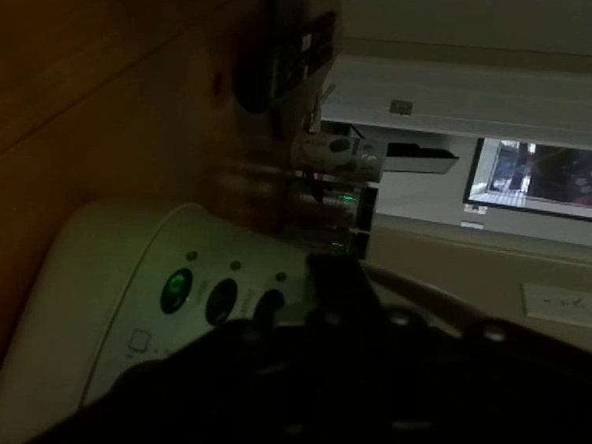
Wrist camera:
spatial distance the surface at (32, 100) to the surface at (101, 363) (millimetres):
91
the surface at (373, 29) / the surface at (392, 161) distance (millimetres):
702
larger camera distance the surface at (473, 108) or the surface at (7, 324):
surface at (473, 108)
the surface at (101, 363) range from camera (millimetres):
173
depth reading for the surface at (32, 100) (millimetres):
188
